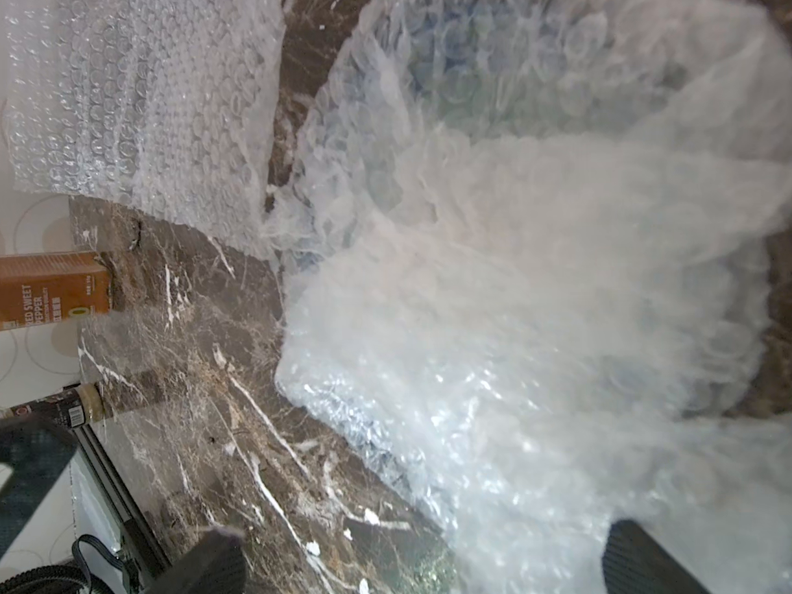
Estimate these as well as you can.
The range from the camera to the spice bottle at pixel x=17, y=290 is 12.9 inches.
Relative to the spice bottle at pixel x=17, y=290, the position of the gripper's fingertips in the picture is lower.
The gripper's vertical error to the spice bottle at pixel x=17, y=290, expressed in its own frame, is 2.1 inches down.
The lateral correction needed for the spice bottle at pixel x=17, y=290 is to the left.
